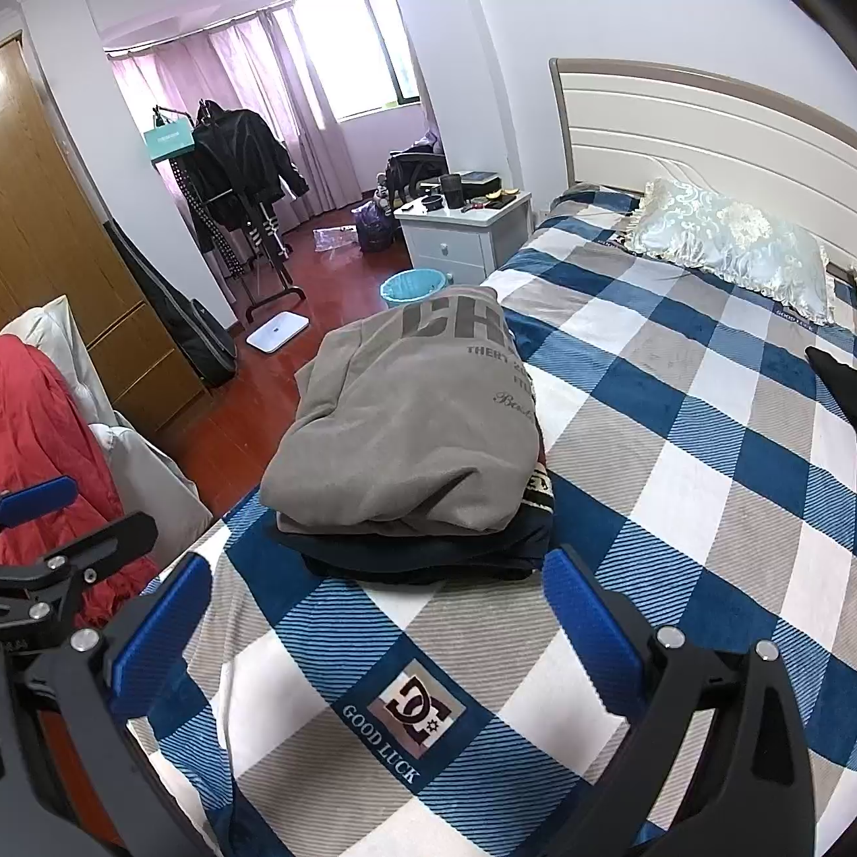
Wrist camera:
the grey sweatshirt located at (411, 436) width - 0.26 m
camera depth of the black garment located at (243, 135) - 1.62 m
